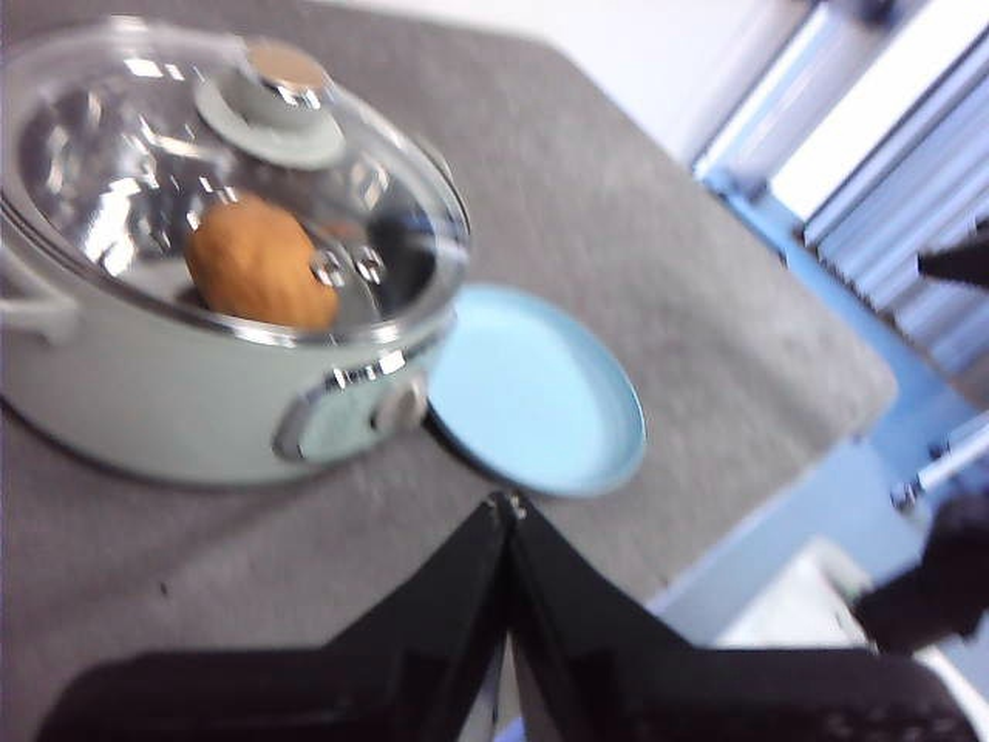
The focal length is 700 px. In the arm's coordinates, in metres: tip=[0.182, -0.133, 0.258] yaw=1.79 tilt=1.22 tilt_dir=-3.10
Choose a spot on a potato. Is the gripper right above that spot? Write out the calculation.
Potato: at (260, 263)
Spot straight below the gripper: below the image
Offset right in the image: about -0.073 m
Offset up in the image: about 0.227 m
Image right, in the arm's axes = (cos(yaw), sin(yaw)) = (cos(1.79), sin(1.79)) = (-0.217, 0.976)
Image up, in the arm's axes = (-sin(yaw), cos(yaw)) = (-0.976, -0.217)
Move = offset right * image right + offset up * image up = -0.073 * (-0.217, 0.976) + 0.227 * (-0.976, -0.217) = (-0.206, -0.121) m
Target = tip + move = (0.182, -0.133) + (-0.206, -0.121) = (-0.024, -0.254) m
Distance to move = sqrt((-0.206)^2 + (-0.121)^2) = 0.239 m
Lined up (within 0.02 m)? 0.239 >= 0.02, so no
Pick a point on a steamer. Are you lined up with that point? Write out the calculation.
Steamer: at (172, 388)
Spot straight below the gripper: below the image
Offset right in the image: about -0.085 m
Offset up in the image: about 0.136 m
Image right, in the arm's axes = (cos(yaw), sin(yaw)) = (cos(1.79), sin(1.79)) = (-0.217, 0.976)
Image up, in the arm's axes = (-sin(yaw), cos(yaw)) = (-0.976, -0.217)
Move = offset right * image right + offset up * image up = -0.085 * (-0.217, 0.976) + 0.136 * (-0.976, -0.217) = (-0.114, -0.112) m
Target = tip + move = (0.182, -0.133) + (-0.114, -0.112) = (0.068, -0.245) m
Distance to move = sqrt((-0.114)^2 + (-0.112)^2) = 0.160 m
Lined up (within 0.02 m)? 0.160 >= 0.02, so no
